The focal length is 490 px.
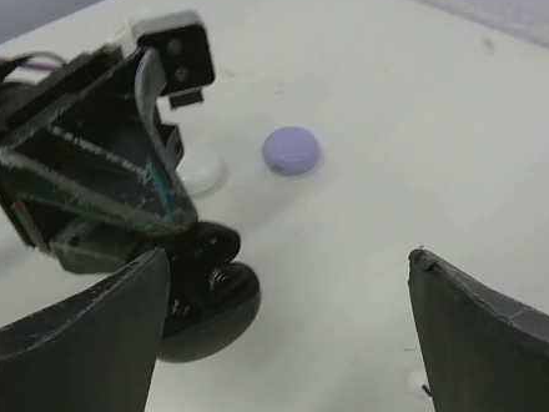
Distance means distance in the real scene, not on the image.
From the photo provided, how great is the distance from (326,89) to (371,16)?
158 millimetres

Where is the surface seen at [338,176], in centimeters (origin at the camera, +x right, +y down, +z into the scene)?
(5.5, -2.5, 41.7)

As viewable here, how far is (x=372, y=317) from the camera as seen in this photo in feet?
1.07

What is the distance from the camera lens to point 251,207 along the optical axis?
401mm

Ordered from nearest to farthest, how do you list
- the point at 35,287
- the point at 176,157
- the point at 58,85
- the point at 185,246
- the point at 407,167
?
the point at 185,246
the point at 58,85
the point at 176,157
the point at 35,287
the point at 407,167

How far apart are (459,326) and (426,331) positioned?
0.093 ft

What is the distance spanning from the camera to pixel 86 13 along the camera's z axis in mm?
647

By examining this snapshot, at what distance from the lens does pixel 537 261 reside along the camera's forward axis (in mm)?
345

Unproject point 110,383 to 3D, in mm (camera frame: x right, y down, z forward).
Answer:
(-34, 37, 103)

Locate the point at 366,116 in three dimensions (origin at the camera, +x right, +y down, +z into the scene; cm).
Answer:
(8.9, -8.6, 46.7)

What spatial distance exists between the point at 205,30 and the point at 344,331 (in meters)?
0.21

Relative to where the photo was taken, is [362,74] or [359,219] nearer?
[359,219]

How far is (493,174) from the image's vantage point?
405 mm

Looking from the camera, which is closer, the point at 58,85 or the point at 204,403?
the point at 58,85

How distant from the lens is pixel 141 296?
12.4 cm

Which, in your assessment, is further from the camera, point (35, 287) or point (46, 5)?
point (46, 5)

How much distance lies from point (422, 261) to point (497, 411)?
0.06 m

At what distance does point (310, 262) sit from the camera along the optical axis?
361 mm

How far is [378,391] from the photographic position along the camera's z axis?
0.29 m

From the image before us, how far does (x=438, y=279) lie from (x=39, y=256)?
348mm

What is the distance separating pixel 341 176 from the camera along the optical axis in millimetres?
416

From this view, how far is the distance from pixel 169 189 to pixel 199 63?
0.439 feet

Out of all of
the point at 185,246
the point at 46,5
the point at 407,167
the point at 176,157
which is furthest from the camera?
the point at 46,5
